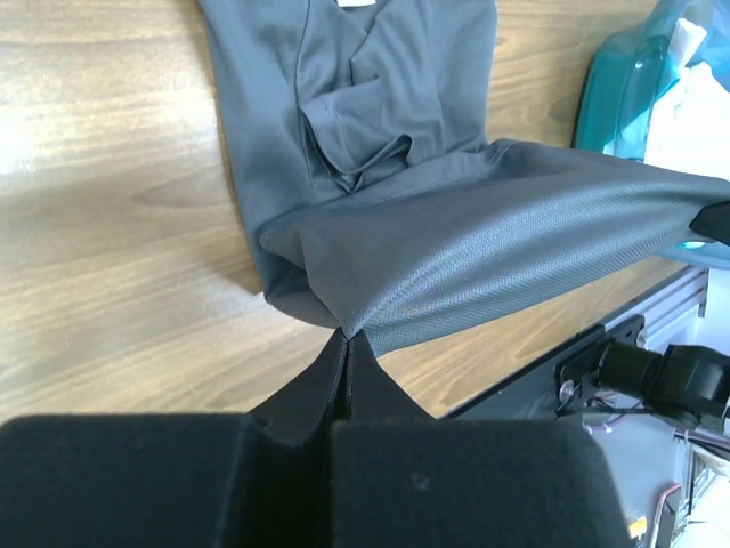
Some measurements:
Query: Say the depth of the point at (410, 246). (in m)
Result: 0.166
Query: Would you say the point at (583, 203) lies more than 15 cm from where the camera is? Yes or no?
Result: Yes
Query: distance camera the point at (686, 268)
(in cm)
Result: 70.3
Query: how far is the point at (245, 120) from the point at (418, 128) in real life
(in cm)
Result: 13.1
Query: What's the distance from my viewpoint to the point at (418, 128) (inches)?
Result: 13.1
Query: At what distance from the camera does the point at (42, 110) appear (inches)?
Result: 8.5
